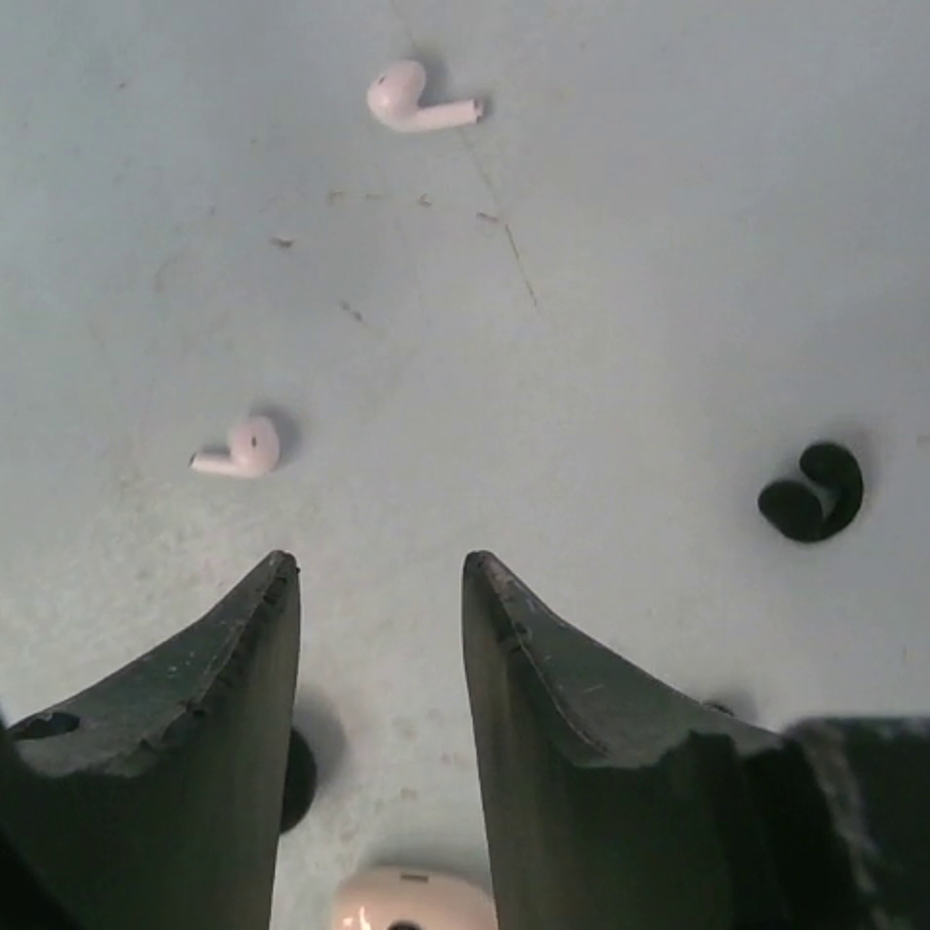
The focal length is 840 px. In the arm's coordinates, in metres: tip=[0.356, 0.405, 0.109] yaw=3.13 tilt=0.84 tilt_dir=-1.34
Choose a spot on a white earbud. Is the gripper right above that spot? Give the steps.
White earbud: at (400, 86)
Going straight down, the gripper lands at: (470, 500)
Error right in the picture: about -0.017 m
Error up in the picture: about 0.116 m
Picture right, in the arm's axes = (cos(yaw), sin(yaw)) = (cos(3.13), sin(3.13)) = (-1.000, 0.012)
Picture up, in the arm's axes = (-sin(yaw), cos(yaw)) = (-0.012, -1.000)
Move = error right * picture right + error up * picture up = -0.017 * (-1.000, 0.012) + 0.116 * (-0.012, -1.000) = (0.016, -0.116) m
Target = tip + move = (0.356, 0.405) + (0.016, -0.116) = (0.372, 0.289) m
Length of the move = sqrt(0.016^2 + (-0.116)^2) = 0.117 m
Lined up (within 0.02 m)? 0.117 >= 0.02, so no
